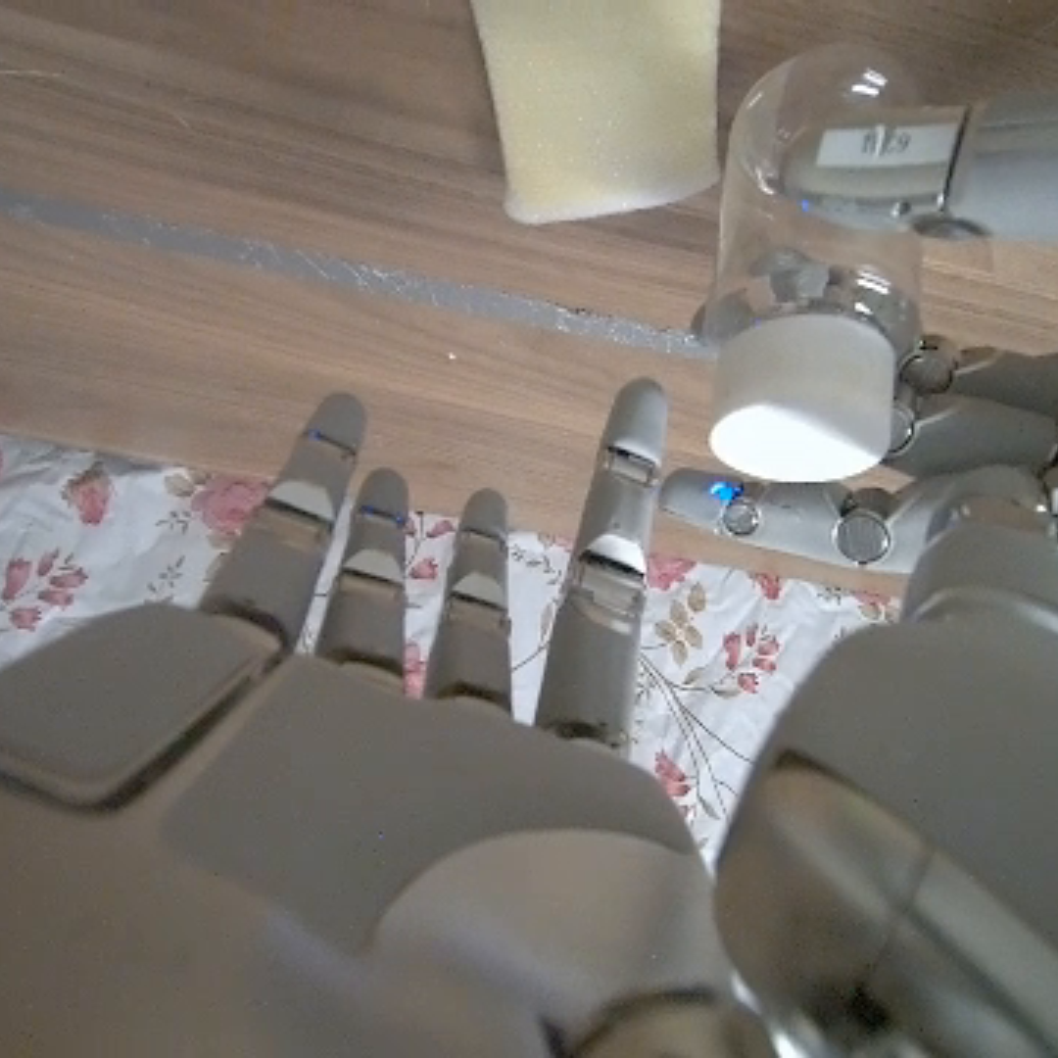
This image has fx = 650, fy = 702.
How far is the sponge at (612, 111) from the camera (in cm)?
21.3
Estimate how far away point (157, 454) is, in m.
0.515
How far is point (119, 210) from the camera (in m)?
0.297
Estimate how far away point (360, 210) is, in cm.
28.3
